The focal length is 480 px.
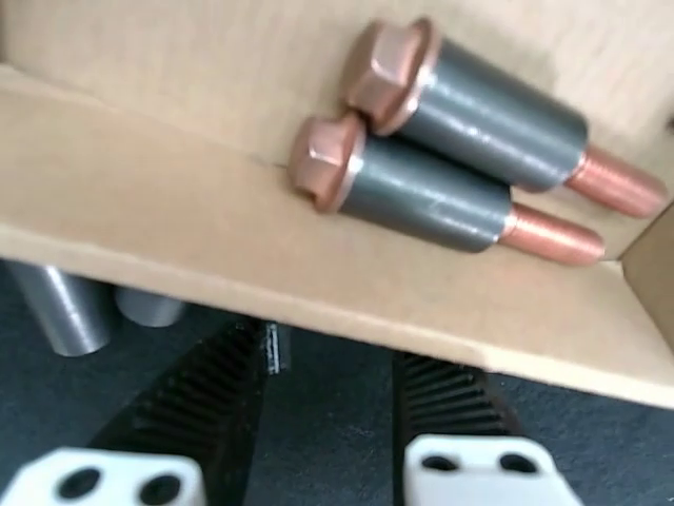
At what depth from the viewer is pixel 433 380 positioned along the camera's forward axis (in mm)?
91

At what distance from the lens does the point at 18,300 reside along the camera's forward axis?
5.09 inches

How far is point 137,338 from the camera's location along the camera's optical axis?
0.131 metres

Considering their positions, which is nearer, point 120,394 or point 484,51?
point 484,51

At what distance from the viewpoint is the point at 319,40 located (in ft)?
0.312

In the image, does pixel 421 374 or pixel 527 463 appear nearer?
pixel 527 463

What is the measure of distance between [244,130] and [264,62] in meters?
0.015

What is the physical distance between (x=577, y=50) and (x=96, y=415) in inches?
6.58

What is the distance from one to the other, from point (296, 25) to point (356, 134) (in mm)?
24

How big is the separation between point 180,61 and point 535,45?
72 millimetres

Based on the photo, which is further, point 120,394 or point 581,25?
point 120,394

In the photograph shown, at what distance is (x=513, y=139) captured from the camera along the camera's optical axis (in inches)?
3.61

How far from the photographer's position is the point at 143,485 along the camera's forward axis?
0.071 metres

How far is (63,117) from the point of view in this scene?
0.092m

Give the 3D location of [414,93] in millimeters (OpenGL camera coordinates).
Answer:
(15, 27, -84)

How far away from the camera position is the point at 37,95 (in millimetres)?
94

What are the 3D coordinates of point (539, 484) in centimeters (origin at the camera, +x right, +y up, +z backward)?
(3.1, -3.4, -6.9)
